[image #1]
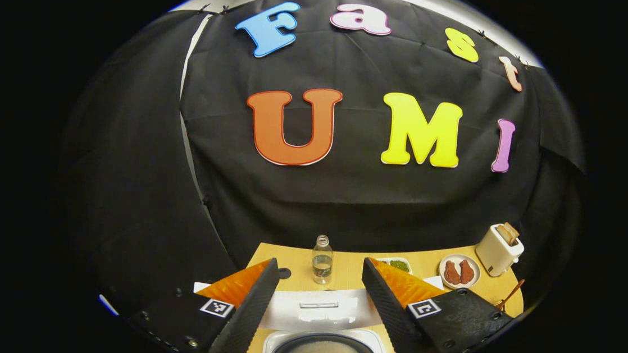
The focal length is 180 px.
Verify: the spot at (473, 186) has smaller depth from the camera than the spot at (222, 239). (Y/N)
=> Y
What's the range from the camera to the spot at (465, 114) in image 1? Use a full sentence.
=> By my estimate, the spot at (465, 114) in image 1 is 45.8 centimetres from the camera.
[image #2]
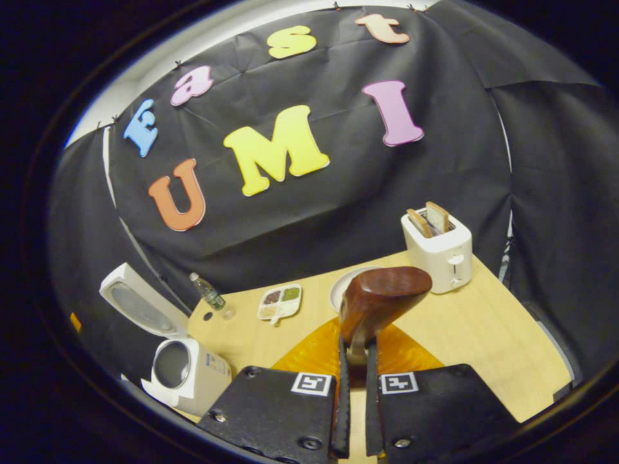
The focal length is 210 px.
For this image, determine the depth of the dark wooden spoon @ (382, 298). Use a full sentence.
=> The photo places the dark wooden spoon @ (382, 298) at a depth of 6.2 centimetres.
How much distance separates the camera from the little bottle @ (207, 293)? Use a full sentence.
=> The distance between the lens and the little bottle @ (207, 293) is 61.1 centimetres.
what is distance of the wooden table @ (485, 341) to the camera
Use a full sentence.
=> From where the picture was taken, the wooden table @ (485, 341) is about 22.8 centimetres away.
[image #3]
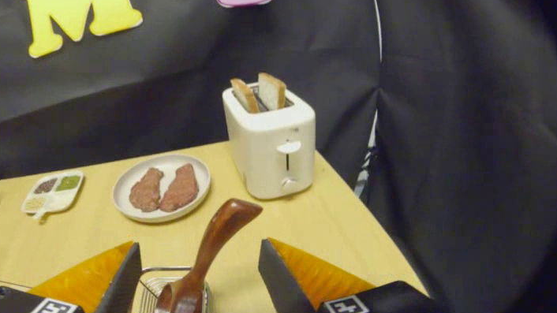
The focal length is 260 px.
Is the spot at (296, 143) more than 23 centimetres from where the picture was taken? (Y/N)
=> Y
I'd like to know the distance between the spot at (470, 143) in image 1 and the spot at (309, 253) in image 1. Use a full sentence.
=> As the crow flies, the spot at (470, 143) in image 1 to the spot at (309, 253) in image 1 is 77.4 centimetres.
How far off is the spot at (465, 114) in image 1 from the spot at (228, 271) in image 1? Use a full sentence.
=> A straight line from the spot at (228, 271) in image 1 to the spot at (465, 114) in image 1 would be 134.5 centimetres long.
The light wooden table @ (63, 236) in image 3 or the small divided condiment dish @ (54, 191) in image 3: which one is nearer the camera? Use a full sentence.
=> Checking the light wooden table @ (63, 236) in image 3 against the small divided condiment dish @ (54, 191) in image 3, the one with less depth is the light wooden table.
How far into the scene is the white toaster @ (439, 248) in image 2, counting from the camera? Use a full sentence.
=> The distance between the camera and the white toaster @ (439, 248) in image 2 comes out to 35.1 centimetres.
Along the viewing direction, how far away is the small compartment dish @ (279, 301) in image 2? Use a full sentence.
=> The photo places the small compartment dish @ (279, 301) in image 2 at a depth of 63.8 centimetres.
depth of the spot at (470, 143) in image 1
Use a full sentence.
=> The distance between the camera and the spot at (470, 143) in image 1 comes out to 48.8 centimetres.
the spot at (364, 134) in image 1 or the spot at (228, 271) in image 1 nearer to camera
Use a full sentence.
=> Of the spot at (364, 134) in image 1 and the spot at (228, 271) in image 1, nearest the camera position is the spot at (364, 134) in image 1.
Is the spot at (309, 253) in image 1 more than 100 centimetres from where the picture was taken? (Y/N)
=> N
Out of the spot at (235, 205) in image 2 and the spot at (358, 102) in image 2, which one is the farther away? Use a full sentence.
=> Between the spot at (235, 205) in image 2 and the spot at (358, 102) in image 2, the object deeper in the scene is the spot at (235, 205) in image 2.
